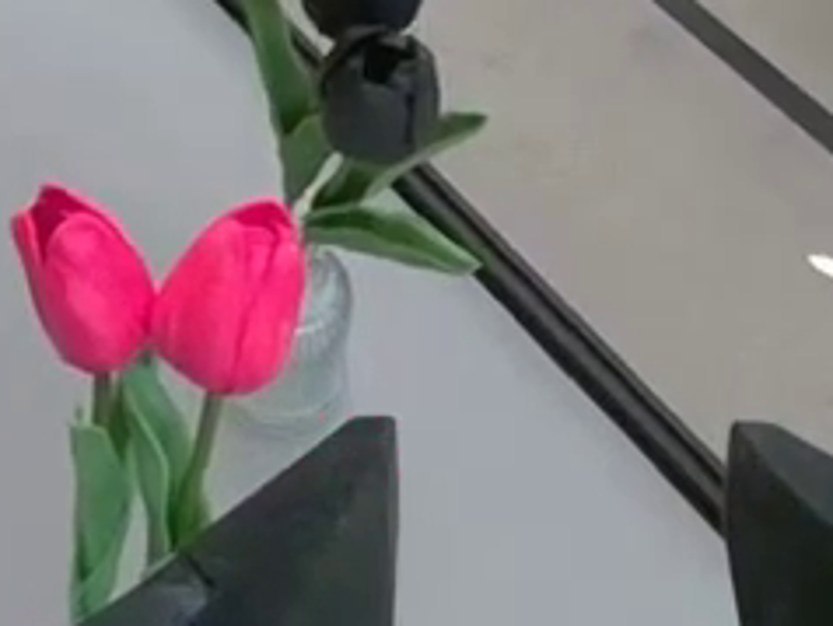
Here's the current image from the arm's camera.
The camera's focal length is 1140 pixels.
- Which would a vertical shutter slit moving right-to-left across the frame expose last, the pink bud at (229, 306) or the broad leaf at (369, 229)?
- The pink bud.
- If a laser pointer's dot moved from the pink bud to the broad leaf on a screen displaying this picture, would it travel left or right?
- Right.
